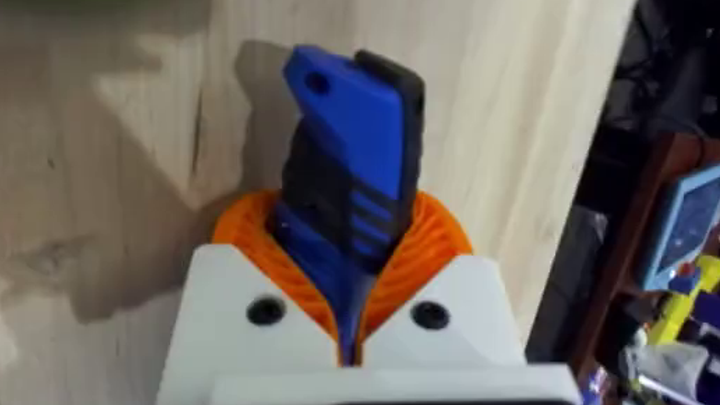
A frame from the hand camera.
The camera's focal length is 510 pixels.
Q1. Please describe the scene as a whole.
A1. A white gripper with ribbed orange fingers extends from the bottom of the view, with a blue and black item between the fingers. Beneath them is a pale wooden surface marked by shadows. Along the right side, beyond the edge of the wood, there is a darker area with assorted clutter, including something yellow and a light blue framed object.

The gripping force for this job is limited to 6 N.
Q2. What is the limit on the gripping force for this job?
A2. The gripping force is limited to 6 N.

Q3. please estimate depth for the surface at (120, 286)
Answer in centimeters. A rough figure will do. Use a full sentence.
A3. The z-distance from the camera to the surface at (120, 286) is 17 centimeters.

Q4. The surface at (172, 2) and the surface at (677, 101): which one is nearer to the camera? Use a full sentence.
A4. Comparing the surface at (172, 2) with the surface at (677, 101), the nearer to the camera is the surface at (172, 2).

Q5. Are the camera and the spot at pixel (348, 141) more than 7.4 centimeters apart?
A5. yep

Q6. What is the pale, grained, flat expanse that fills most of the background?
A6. A light wooden surface

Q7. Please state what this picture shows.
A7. The picture shows a white gripper with orange fingers at a blue and black handheld item, above a light wooden surface.

